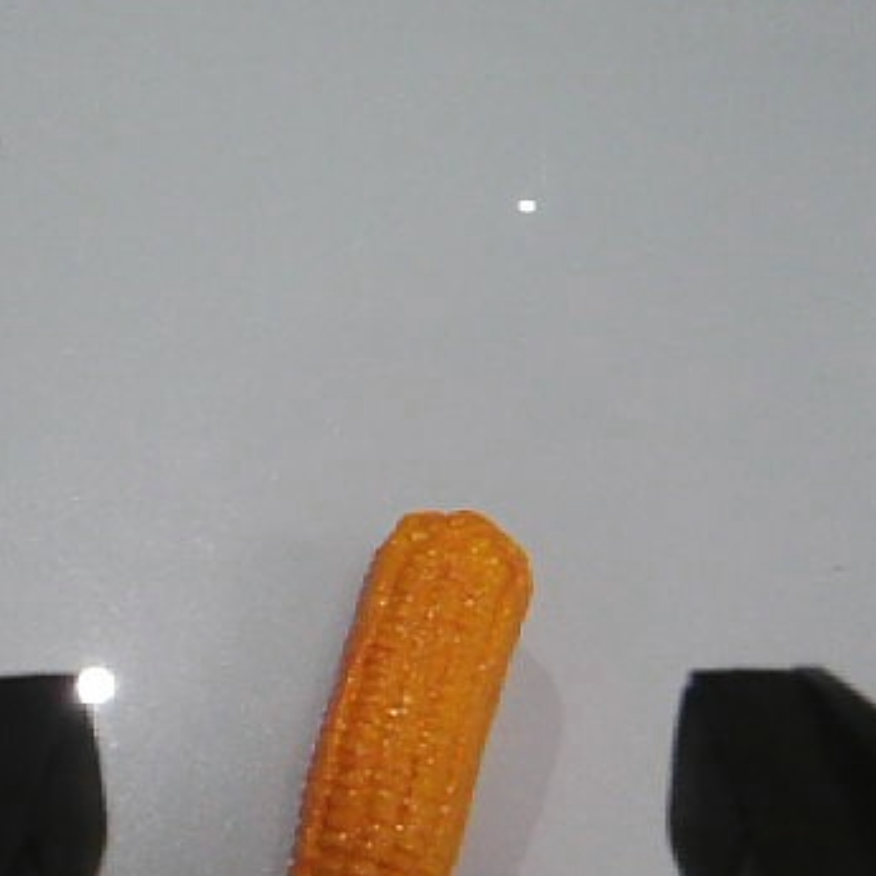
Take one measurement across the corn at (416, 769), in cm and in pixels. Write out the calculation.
True size ≈ 4.0 cm
Opposite edges: (317, 742), (474, 785)
Size in the image = √((474 - 317)² + (785 - 742)²) = 163 px
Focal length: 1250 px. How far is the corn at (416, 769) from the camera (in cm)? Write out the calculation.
Distance = focal length × true size / size in the image = 1250 × 4.0 / 163 = 30.7 cm
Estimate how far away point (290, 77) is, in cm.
57.7
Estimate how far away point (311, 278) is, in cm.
48.4
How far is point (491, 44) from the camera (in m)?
0.600
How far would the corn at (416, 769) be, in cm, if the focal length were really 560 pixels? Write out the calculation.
Distance = focal length × true size / size in the image = 560 × 4.0 / 163 = 13.7 cm
